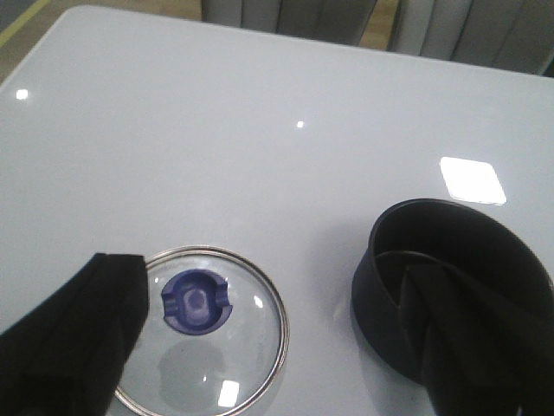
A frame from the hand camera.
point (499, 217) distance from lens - 0.570 m
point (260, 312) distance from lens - 0.417 m
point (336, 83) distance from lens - 0.738 m
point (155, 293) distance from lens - 0.414 m
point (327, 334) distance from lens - 0.413 m
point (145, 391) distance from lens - 0.352 m
